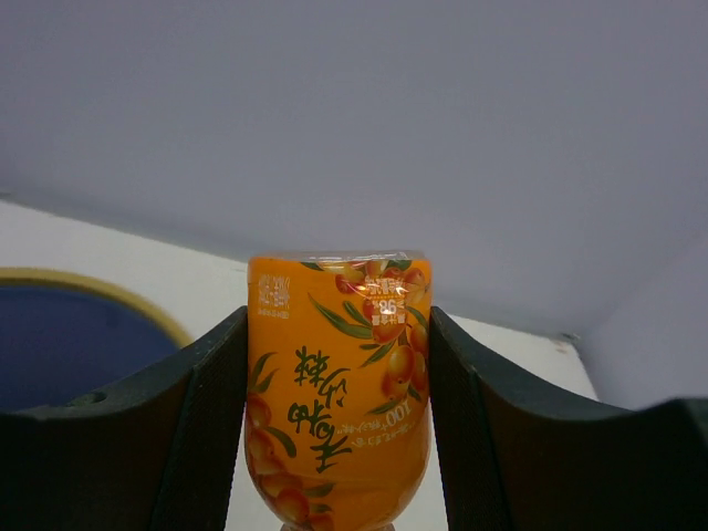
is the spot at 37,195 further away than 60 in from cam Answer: No.
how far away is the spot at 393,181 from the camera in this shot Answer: 26.3 in.
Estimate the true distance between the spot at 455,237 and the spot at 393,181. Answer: 6.3 in.
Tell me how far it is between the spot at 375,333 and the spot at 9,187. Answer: 31.2 in.
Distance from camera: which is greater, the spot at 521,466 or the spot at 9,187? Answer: The spot at 9,187.
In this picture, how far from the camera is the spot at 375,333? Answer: 4.5 in.
